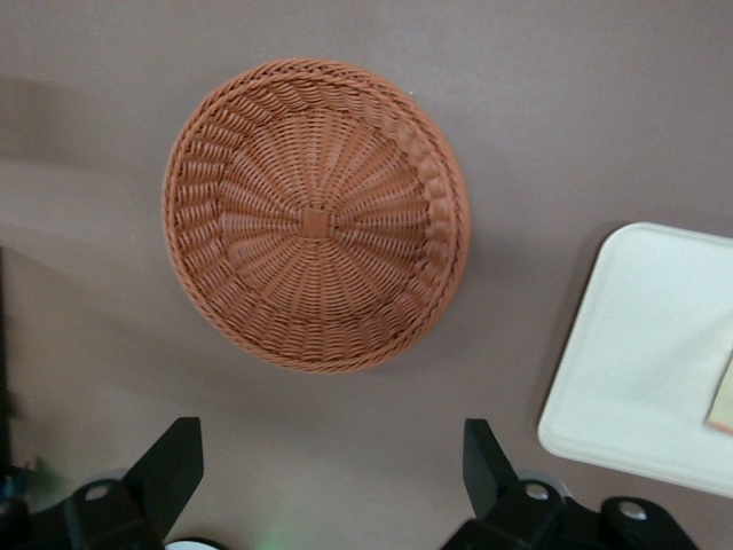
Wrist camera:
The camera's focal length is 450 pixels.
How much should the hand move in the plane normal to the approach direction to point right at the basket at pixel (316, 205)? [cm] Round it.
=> left by 4 and up by 8
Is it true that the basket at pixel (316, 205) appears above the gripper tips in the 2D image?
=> yes
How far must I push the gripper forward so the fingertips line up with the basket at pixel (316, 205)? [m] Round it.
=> 0.30
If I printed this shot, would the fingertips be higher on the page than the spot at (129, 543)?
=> yes
